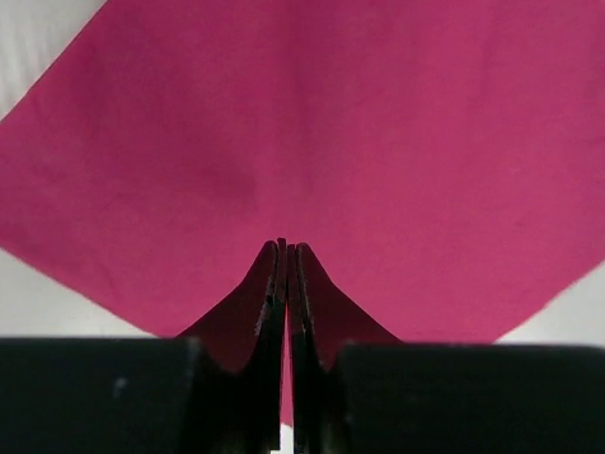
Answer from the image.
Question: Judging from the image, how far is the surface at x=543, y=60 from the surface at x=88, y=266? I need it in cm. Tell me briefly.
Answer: From the surface at x=543, y=60 to the surface at x=88, y=266 it is 17.8cm.

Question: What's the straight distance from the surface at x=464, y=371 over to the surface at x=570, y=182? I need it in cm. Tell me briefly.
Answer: As the crow flies, the surface at x=464, y=371 to the surface at x=570, y=182 is 19.0cm.

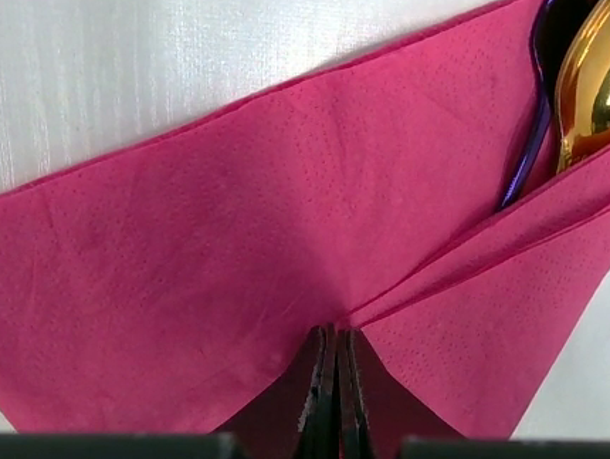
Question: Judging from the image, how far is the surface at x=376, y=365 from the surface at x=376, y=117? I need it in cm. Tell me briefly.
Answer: From the surface at x=376, y=365 to the surface at x=376, y=117 it is 5.7cm.

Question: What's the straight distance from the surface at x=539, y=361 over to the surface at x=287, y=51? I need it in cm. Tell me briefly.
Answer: As the crow flies, the surface at x=539, y=361 to the surface at x=287, y=51 is 11.4cm.

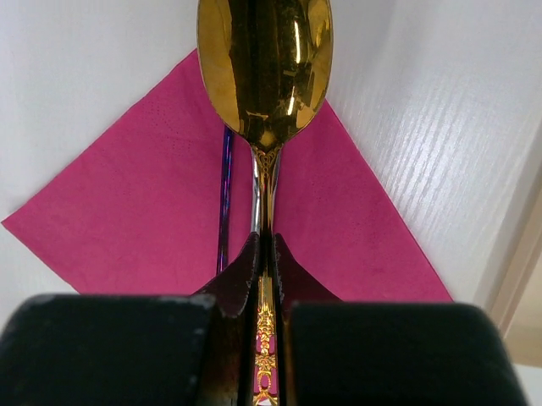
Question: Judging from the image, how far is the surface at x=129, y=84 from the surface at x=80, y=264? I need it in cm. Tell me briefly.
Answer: From the surface at x=129, y=84 to the surface at x=80, y=264 it is 12.2cm.

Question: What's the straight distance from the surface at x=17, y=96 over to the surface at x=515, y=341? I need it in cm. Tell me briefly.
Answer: As the crow flies, the surface at x=17, y=96 to the surface at x=515, y=341 is 29.5cm.

